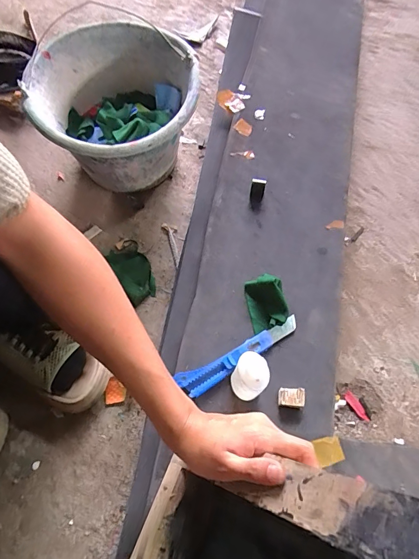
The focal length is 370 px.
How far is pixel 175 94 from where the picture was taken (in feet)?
1.895

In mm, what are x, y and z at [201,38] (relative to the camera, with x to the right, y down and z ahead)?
(-16, -503, 771)

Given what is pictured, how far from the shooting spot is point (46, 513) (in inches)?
16.93

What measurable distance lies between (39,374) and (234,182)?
379 mm

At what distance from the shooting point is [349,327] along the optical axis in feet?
1.768

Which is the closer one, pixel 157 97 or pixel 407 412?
pixel 407 412

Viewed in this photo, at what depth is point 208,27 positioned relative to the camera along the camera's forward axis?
0.775 m

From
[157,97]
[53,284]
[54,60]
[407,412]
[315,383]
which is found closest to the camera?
[53,284]

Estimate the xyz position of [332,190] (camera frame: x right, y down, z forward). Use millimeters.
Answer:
(190, -137, 569)

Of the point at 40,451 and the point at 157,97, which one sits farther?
the point at 157,97

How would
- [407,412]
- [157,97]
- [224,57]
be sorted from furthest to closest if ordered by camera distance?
1. [224,57]
2. [157,97]
3. [407,412]

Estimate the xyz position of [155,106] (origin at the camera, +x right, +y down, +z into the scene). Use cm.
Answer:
(-8.8, -27.9, 59.7)

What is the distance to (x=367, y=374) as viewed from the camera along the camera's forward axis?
0.511 m

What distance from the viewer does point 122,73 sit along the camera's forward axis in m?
0.611

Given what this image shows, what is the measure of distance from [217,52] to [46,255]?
0.673 metres

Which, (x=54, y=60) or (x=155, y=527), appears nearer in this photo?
(x=155, y=527)

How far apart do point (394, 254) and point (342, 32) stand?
0.500 m

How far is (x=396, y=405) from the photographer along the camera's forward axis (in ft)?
1.620

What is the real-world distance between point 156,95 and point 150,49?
65 millimetres

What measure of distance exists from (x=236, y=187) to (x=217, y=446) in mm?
383

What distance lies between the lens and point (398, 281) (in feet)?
1.885

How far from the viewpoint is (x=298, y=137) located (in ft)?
1.995

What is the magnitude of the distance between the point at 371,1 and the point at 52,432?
108.5 centimetres
